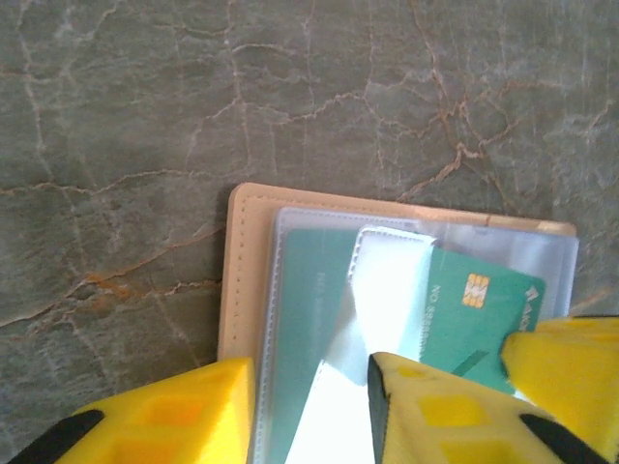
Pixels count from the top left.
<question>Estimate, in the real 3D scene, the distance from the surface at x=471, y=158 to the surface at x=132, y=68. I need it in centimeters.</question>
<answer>11.7 centimeters or so.</answer>
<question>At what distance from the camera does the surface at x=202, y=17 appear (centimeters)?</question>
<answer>It's about 9.4 centimeters away.</answer>
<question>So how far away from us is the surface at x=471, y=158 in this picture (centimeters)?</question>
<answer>Looks like 14.3 centimeters.</answer>
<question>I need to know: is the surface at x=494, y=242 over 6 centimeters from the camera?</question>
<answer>yep</answer>
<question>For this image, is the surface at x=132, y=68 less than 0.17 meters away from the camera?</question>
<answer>yep</answer>
